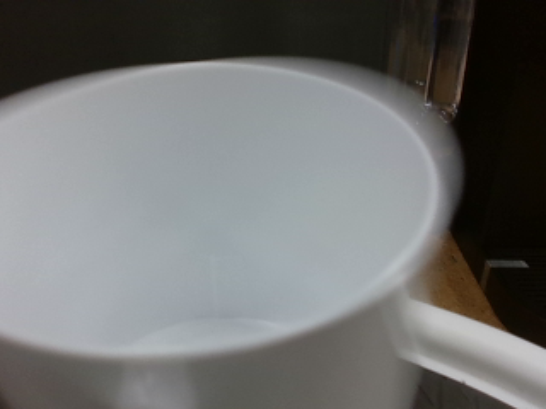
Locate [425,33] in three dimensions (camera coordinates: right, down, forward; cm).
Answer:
(11.3, -13.4, 41.2)

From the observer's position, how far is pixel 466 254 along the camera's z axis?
0.486m

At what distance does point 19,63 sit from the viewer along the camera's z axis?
65.9cm

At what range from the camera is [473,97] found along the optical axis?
0.458 meters

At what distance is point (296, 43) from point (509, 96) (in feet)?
1.074

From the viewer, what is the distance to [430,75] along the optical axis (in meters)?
0.423

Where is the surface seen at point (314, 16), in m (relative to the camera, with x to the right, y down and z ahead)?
(0.041, -0.232, 0.648)

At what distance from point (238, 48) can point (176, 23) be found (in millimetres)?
80

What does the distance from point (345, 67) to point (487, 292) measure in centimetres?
35.6

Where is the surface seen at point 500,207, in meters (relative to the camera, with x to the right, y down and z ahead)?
(0.184, 0.003, 0.440)

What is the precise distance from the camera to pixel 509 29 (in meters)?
0.393

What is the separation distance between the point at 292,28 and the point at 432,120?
28.6 centimetres

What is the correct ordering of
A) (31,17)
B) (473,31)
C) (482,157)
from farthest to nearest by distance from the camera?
(31,17) → (482,157) → (473,31)

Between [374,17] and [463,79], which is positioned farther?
[374,17]

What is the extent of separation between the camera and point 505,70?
0.403 meters

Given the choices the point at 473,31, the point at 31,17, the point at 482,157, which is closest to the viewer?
the point at 473,31

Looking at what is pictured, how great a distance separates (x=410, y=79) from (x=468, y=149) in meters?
0.088

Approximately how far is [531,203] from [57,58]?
56.5 centimetres

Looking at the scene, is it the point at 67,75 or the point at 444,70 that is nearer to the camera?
the point at 444,70

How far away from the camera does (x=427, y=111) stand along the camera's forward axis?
0.433m

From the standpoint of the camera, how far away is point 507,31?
0.396m

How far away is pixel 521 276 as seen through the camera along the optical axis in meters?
0.425
